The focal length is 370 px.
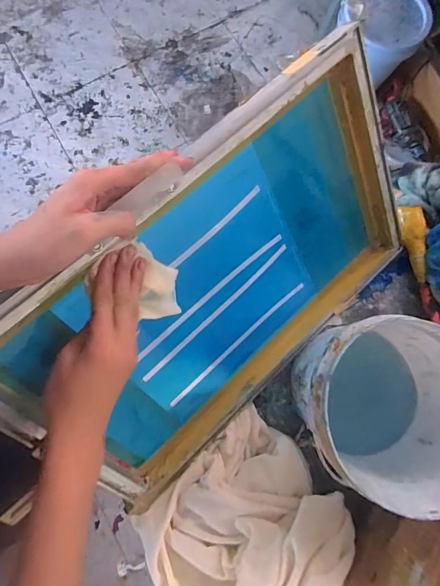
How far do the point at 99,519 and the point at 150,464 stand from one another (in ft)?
3.43

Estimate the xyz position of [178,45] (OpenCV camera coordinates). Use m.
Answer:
(-0.205, -1.222, 1.641)

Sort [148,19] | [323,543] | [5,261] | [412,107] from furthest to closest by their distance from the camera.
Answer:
[148,19]
[412,107]
[323,543]
[5,261]

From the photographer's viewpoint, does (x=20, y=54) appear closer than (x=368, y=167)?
No

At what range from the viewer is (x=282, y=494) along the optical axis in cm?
57.8

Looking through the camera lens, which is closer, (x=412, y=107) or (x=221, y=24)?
(x=412, y=107)

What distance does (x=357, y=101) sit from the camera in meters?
0.47

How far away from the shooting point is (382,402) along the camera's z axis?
67.0cm

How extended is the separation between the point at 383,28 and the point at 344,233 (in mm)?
1115

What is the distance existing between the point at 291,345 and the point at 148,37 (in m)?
1.72

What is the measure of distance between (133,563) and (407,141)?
1.87 meters

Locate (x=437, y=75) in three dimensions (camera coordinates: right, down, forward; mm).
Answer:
(826, -842, 1356)

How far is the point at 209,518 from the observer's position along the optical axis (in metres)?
0.57

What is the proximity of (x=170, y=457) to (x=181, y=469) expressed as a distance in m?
0.03

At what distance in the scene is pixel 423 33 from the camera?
3.973 feet

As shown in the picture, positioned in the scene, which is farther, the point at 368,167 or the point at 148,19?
the point at 148,19

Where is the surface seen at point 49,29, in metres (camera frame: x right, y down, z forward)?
(-0.825, -1.277, 1.559)

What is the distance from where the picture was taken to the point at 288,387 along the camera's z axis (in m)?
0.65

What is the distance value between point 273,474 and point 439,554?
19.8 cm

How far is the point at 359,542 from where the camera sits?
59.8 centimetres

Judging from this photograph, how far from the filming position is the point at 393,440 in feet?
2.09

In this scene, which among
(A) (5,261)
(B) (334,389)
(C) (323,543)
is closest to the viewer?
(A) (5,261)

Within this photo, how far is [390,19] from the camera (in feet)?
4.00
